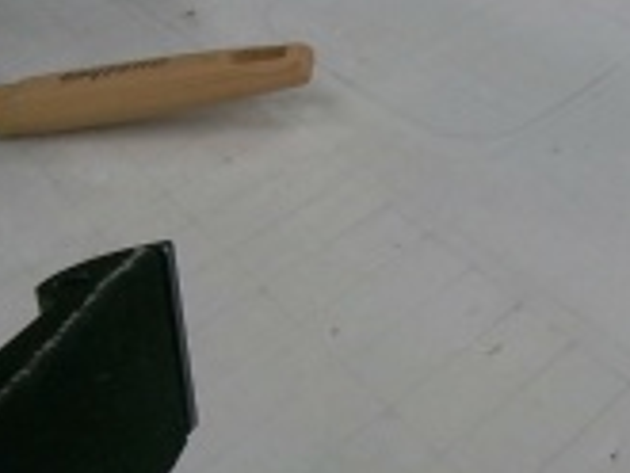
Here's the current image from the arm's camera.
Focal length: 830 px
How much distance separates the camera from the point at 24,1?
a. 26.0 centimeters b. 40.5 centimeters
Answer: b. 40.5 centimeters
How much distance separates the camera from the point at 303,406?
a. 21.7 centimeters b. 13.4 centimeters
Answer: a. 21.7 centimeters
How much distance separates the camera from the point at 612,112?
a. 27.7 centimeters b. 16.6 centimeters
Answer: a. 27.7 centimeters
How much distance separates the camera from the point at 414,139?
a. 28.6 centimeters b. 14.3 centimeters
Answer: a. 28.6 centimeters
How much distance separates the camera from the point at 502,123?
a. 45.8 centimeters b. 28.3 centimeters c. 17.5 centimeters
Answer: b. 28.3 centimeters
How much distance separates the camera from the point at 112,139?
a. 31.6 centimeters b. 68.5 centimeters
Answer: a. 31.6 centimeters
